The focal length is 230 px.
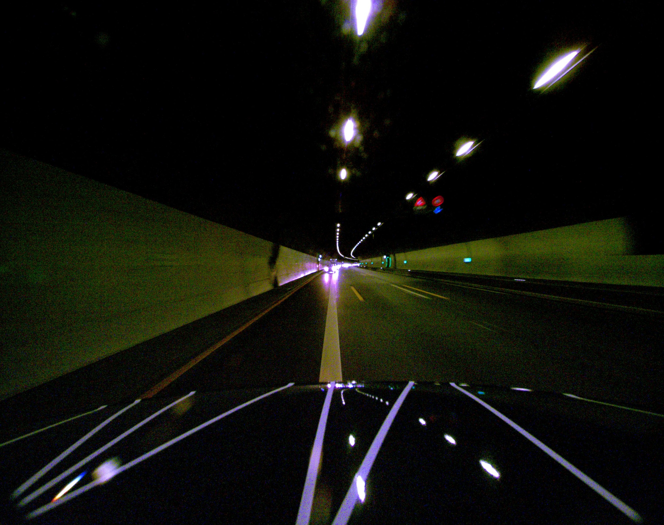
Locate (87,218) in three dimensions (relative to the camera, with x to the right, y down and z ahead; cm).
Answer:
(-406, -77, 386)

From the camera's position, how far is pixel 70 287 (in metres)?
3.69

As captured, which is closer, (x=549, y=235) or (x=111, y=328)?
(x=111, y=328)

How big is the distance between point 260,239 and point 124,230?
7.93m

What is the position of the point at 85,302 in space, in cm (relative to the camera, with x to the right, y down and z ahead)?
(-414, 63, 389)

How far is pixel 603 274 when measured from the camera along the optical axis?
10.9m

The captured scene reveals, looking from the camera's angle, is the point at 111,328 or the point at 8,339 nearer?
the point at 8,339

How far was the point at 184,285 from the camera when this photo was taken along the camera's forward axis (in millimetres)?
6473

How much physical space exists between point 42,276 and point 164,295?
2410mm

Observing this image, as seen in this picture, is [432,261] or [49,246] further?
[432,261]

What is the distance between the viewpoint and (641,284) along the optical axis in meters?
9.50

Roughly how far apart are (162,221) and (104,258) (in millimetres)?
1548

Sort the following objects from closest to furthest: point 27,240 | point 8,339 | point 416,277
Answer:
point 8,339 → point 27,240 → point 416,277

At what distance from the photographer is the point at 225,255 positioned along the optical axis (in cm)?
892

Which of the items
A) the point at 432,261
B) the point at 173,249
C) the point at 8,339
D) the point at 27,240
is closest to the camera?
the point at 8,339

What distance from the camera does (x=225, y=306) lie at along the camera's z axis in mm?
8366

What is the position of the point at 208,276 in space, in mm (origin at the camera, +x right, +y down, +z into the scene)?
(-4131, 387, 7698)

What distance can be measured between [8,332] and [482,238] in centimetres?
2365

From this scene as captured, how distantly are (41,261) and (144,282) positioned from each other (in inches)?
73.3

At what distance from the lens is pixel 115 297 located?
4.42m

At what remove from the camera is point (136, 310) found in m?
4.82

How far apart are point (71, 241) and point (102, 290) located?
96 centimetres

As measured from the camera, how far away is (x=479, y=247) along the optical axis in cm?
2040
